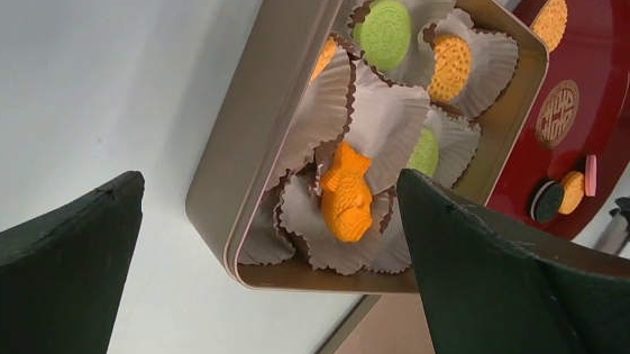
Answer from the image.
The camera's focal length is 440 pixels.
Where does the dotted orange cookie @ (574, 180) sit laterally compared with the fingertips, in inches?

12.5 inches to the right

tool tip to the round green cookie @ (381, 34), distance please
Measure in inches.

around 6.0 inches

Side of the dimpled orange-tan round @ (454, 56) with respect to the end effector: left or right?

right

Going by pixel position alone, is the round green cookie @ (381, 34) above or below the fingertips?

above

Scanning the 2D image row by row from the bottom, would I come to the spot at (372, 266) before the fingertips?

yes

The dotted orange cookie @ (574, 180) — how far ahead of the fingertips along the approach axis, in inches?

around 6.5 inches

